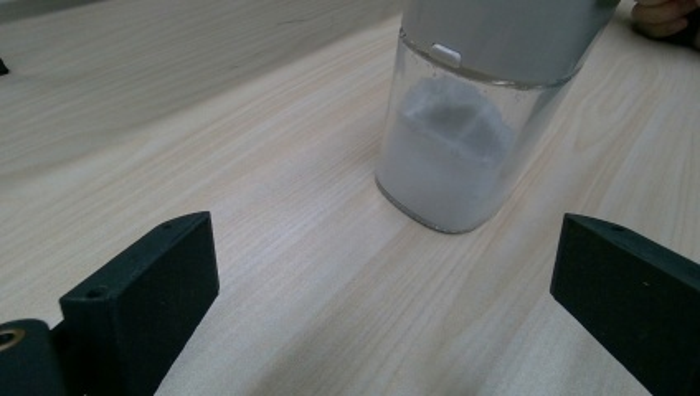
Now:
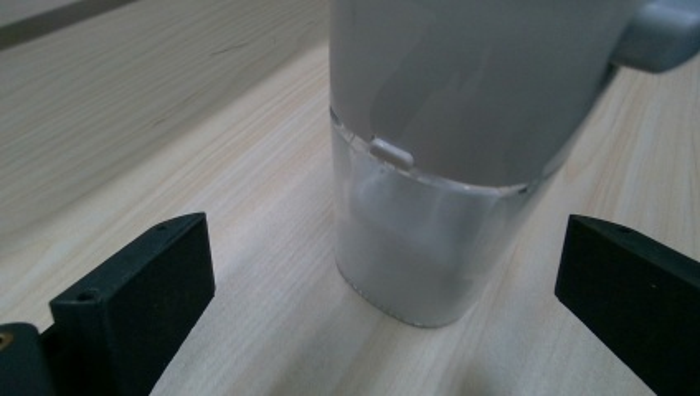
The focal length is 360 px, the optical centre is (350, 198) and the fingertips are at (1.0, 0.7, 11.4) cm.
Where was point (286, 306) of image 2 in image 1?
[328, 208]
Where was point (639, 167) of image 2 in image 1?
[640, 151]
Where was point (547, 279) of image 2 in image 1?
[547, 218]
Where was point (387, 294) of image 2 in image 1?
[418, 200]
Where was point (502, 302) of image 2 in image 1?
[508, 226]
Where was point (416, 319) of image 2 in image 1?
[440, 224]
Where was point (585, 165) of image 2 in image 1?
[593, 142]
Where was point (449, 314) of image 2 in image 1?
[470, 220]
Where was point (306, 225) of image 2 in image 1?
[353, 153]
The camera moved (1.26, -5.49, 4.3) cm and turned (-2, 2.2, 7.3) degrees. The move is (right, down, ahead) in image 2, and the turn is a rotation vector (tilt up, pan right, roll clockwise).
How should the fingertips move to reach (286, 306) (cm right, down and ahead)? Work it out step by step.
Same point in image 1: (328, 208)
Lens distortion: small
Without the rotation = (328, 208) rotated by (2, -2.2, -7.3) degrees = (315, 199)
Parallax in y = 199 − 306 = -107 px
Pixels from centre = 199 − 198 = 1 px
Depth = (focal length × move down − pixels from centre × move ahead) ÷ parallax = (360 × (-5.49) − 1 × 4.3) ÷ (-107) = (-1976.4 − 4.3) ÷ (-107) = -1980.7 ÷ (-107) = 18.5 cm
Right of the camera = (x − centre x) × depth ÷ focal length = (286 − 350) × 18.5 ÷ 360 = -3.3 cm
Down from the camera = (y − centre y) × depth ÷ focal length = (306 − 198) × 18.5 ÷ 360 = 5.5 cm
From the fingertips = (right, down, depth) − fingertips = (-3.3, 5.5, 18.5) − (1.0, 0.7, 11.4) = (-4.3, 4.8, 7.1) cm
Would closing now pinch that exact spot? no
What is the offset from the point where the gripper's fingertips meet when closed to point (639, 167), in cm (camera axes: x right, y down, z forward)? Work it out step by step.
Same point in image 1: (640, 151)
Lens distortion: small
Without the rotation = (640, 151) rotated by (2, -2.2, -7.3) degrees = (611, 105)
Parallax in y = 105 − 167 = -62 px
Pixels from centre = 105 − 198 = -93 px
Depth = (focal length × move down − pixels from centre × move ahead) ÷ parallax = (360 × (-5.49) − (-93) × 4.3) ÷ (-62) = (-1976.4 − (-399.9)) ÷ (-62) = -1576.5 ÷ (-62) = 25.4 cm
Right of the camera ≈ 20.7 cm
Down from the camera ≈ -2.2 cm
From the fingertips = (right, down, depth) − fingertips = (20.7, -2.2, 25.4) − (1.0, 0.7, 11.4) = (19.7, -2.9, 14.0) cm
Would closing now pinch that exact spot? no
